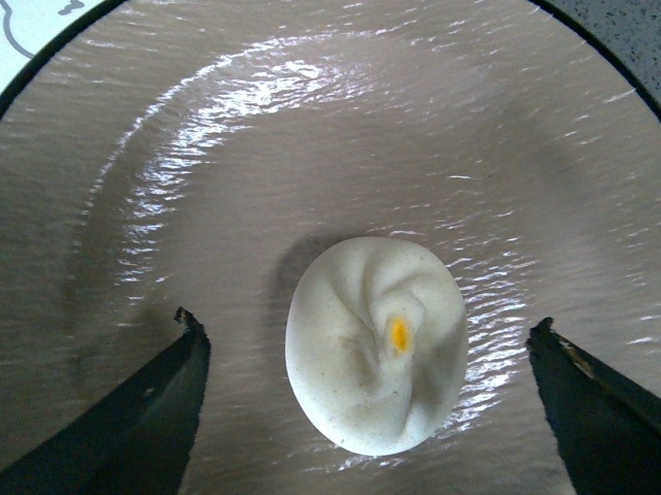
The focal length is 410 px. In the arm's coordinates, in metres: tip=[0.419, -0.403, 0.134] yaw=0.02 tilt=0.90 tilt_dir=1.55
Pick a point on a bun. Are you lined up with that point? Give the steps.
Bun: at (377, 345)
Spot straight below the gripper: (365, 340)
Gap right in the image ~ 0.002 m
Gap up in the image ~ -0.002 m
Image right, in the arm's axes = (cos(yaw), sin(yaw)) = (cos(0.02), sin(0.02)) = (1.000, 0.020)
Image up, in the arm's axes = (-sin(yaw), cos(yaw)) = (-0.020, 1.000)
Move = gap right * image right + gap up * image up = 0.002 * (1.000, 0.020) + (-0.002) * (-0.020, 1.000) = (0.002, -0.002) m
Goal = tip + move = (0.419, -0.403) + (0.002, -0.002) = (0.421, -0.405) m
Length of the move = sqrt(0.002**2 + (-0.002)**2) = 0.003 m
Lined up (within 0.02 m)? 0.003 < 0.02, so yes
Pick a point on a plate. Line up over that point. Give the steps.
Plate: at (311, 155)
Spot straight below the gripper: (365, 340)
Gap right in the image ~ -0.015 m
Gap up in the image ~ 0.057 m
Image right, in the arm's axes = (cos(yaw), sin(yaw)) = (cos(0.02), sin(0.02)) = (1.000, 0.020)
Image up, in the arm's axes = (-sin(yaw), cos(yaw)) = (-0.020, 1.000)
Move = gap right * image right + gap up * image up = -0.015 * (1.000, 0.020) + 0.057 * (-0.020, 1.000) = (-0.016, 0.057) m
Goal = tip + move = (0.419, -0.403) + (-0.016, 0.057) = (0.403, -0.346) m
Length of the move = sqrt((-0.016)**2 + 0.057**2) = 0.059 m
Lined up to begin with (within 0.02 m)? 0.059 >= 0.02, so no
